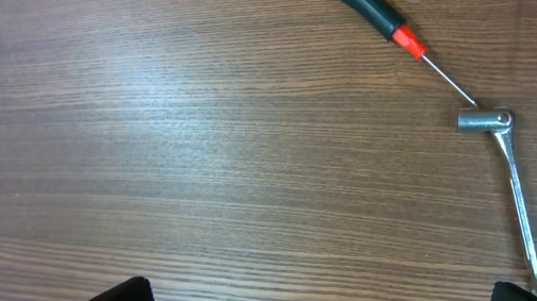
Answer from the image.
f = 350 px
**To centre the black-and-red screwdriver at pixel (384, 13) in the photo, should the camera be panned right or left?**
right

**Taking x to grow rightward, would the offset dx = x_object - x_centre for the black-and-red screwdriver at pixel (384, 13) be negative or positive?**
positive

